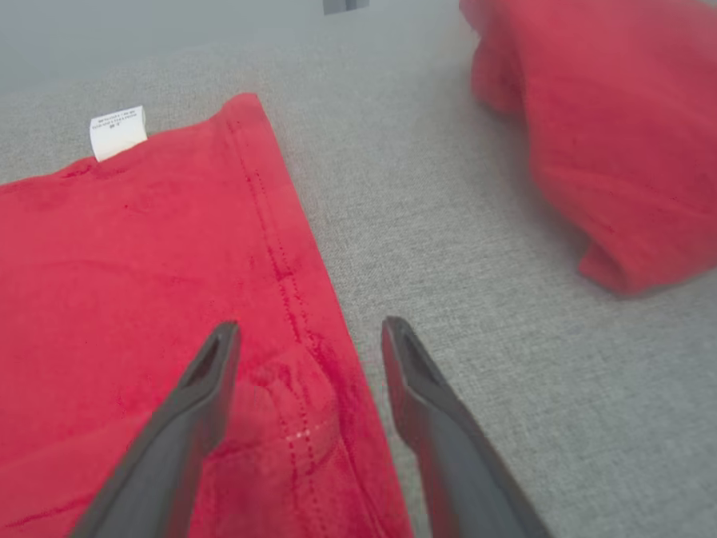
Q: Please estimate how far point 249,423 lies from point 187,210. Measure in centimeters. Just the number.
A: 9.7
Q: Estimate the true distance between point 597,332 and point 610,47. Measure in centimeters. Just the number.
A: 9.3
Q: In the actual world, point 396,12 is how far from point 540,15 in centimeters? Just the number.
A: 15.3
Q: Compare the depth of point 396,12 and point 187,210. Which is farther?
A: point 396,12
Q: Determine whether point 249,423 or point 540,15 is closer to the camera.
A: point 249,423
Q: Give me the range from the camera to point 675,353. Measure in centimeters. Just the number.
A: 13.4
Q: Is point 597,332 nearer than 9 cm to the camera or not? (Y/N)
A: N.
